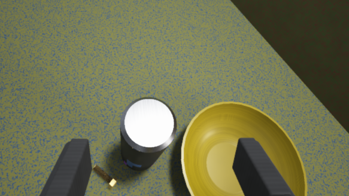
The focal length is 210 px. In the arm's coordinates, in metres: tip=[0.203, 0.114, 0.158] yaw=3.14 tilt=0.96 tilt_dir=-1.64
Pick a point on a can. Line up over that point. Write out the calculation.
Can: at (146, 132)
Spot straight below the gripper: (140, 181)
Gap right in the image ≈ -0.004 m
Gap up in the image ≈ 0.029 m
Image right, in the arm's axes = (cos(yaw), sin(yaw)) = (cos(3.14), sin(3.14)) = (-1.000, 0.002)
Image up, in the arm's axes = (-sin(yaw), cos(yaw)) = (-0.002, -1.000)
Move = gap right × image right + gap up × image up = -0.004 × (-1.000, 0.002) + 0.029 × (-0.002, -1.000) = (0.004, -0.029) m
Goal = tip + move = (0.203, 0.114) + (0.004, -0.029) = (0.207, 0.085) m
Length of the move = √(0.004² + (-0.029)²) = 0.029 m
Lined up to begin with (within 0.02 m)? 0.029 ≥ 0.02, so no
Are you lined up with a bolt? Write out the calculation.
Bolt: at (105, 176)
Spot straight below the gripper: (140, 181)
Gap right in the image ≈ -0.045 m
Gap up in the image ≈ 0.006 m
Image right, in the arm's axes = (cos(yaw), sin(yaw)) = (cos(3.14), sin(3.14)) = (-1.000, 0.002)
Image up, in the arm's axes = (-sin(yaw), cos(yaw)) = (-0.002, -1.000)
Move = gap right × image right + gap up × image up = -0.045 × (-1.000, 0.002) + 0.006 × (-0.002, -1.000) = (0.045, -0.006) m
Goal = tip + move = (0.203, 0.114) + (0.045, -0.006) = (0.248, 0.108) m
Length of the move = √(0.045² + (-0.006)²) = 0.045 m
Lined up (within 0.02 m)? 0.045 ≥ 0.02, so no
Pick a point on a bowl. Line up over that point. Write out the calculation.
Bowl: at (218, 153)
Spot straight below the gripper: (140, 181)
Gap right in the image ≈ 0.116 m
Gap up in the image ≈ 0.036 m
Image right, in the arm's axes = (cos(yaw), sin(yaw)) = (cos(3.14), sin(3.14)) = (-1.000, 0.002)
Image up, in the arm's axes = (-sin(yaw), cos(yaw)) = (-0.002, -1.000)
Move = gap right × image right + gap up × image up = 0.116 × (-1.000, 0.002) + 0.036 × (-0.002, -1.000) = (-0.116, -0.036) m
Goal = tip + move = (0.203, 0.114) + (-0.116, -0.036) = (0.087, 0.078) m
Length of the move = √((-0.116)² + (-0.036)²) = 0.121 m
Lined up to begin with (within 0.02 m)? 0.121 ≥ 0.02, so no
